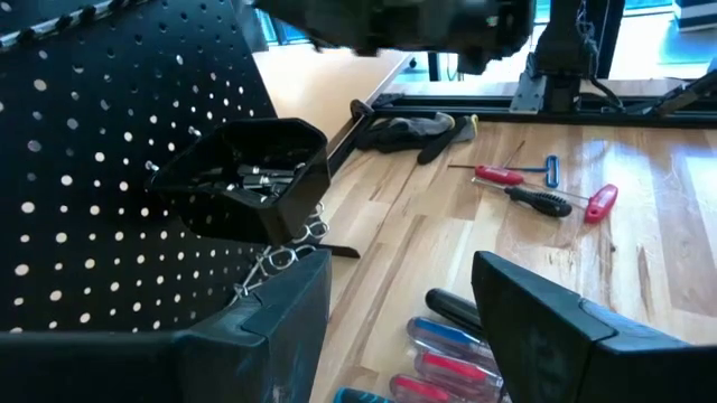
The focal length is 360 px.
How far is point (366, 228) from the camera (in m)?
0.563
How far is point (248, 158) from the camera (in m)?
0.326
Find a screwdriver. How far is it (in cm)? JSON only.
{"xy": [549, 205], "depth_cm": 50.0}
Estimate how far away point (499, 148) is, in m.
0.652
